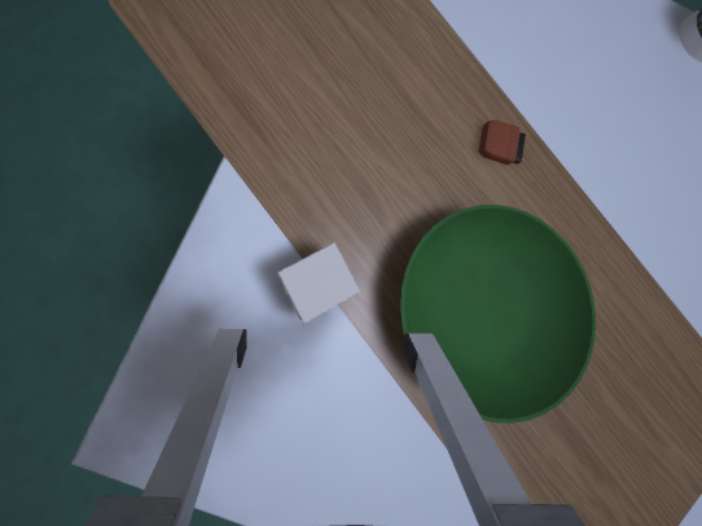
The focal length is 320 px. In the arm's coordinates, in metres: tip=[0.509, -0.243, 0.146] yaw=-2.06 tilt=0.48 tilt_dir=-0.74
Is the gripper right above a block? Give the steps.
Block: at (317, 283)
Spot straight below the gripper: (305, 318)
Offset right in the picture ≈ 0.001 m
Offset up in the picture ≈ 0.029 m
Picture right, in the arm's axes = (cos(yaw), sin(yaw)) = (cos(-2.06), sin(-2.06)) = (-0.470, -0.883)
Picture up, in the arm's axes = (-sin(yaw), cos(yaw)) = (0.883, -0.470)
Move = offset right * picture right + offset up * picture up = 0.001 * (-0.470, -0.883) + 0.029 * (0.883, -0.470) = (0.025, -0.015) m
New position = tip + move = (0.509, -0.243) + (0.025, -0.015) = (0.534, -0.258) m
Length of the move = sqrt(0.025^2 + (-0.015)^2) = 0.029 m
Lined up (within 0.02 m)? 0.029 >= 0.02, so no
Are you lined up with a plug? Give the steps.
Plug: at (501, 143)
Spot straight below the gripper: (305, 318)
Offset right in the picture ≈ 0.174 m
Offset up in the picture ≈ 0.157 m
Picture right, in the arm's axes = (cos(yaw), sin(yaw)) = (cos(-2.06), sin(-2.06)) = (-0.470, -0.883)
Picture up, in the arm's axes = (-sin(yaw), cos(yaw)) = (0.883, -0.470)
Move = offset right * picture right + offset up * picture up = 0.174 * (-0.470, -0.883) + 0.157 * (0.883, -0.470) = (0.057, -0.227) m
New position = tip + move = (0.509, -0.243) + (0.057, -0.227) = (0.566, -0.470) m
Length of the move = sqrt(0.057^2 + (-0.227)^2) = 0.234 m
Lined up (within 0.02 m)? 0.234 >= 0.02, so no
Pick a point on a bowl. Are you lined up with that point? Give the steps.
Bowl: at (503, 308)
Spot straight below the gripper: (305, 318)
Offset right in the picture ≈ 0.171 m
Offset up in the picture ≈ 0.009 m
Picture right, in the arm's axes = (cos(yaw), sin(yaw)) = (cos(-2.06), sin(-2.06)) = (-0.470, -0.883)
Picture up, in the arm's axes = (-sin(yaw), cos(yaw)) = (0.883, -0.470)
Move = offset right * picture right + offset up * picture up = 0.171 * (-0.470, -0.883) + 0.009 * (0.883, -0.470) = (-0.072, -0.155) m
New position = tip + move = (0.509, -0.243) + (-0.072, -0.155) = (0.437, -0.398) m
Length of the move = sqrt((-0.072)^2 + (-0.155)^2) = 0.171 m
Lined up (within 0.02 m)? 0.171 >= 0.02, so no
